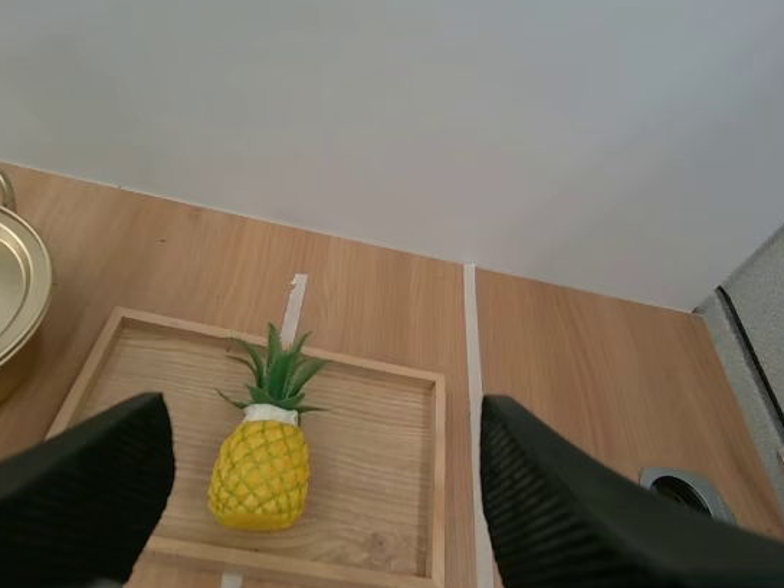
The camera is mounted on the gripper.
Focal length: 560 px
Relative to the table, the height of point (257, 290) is zero millimetres.
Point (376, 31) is two hundred twelve millimetres above the table.
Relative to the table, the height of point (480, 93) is one hundred eighty-six millimetres.
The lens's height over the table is three hundred ninety-four millimetres.
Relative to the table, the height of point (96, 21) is one hundred sixty-six millimetres.
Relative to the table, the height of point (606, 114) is one hundred ninety-six millimetres.
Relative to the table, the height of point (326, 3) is two hundred twenty-three millimetres.
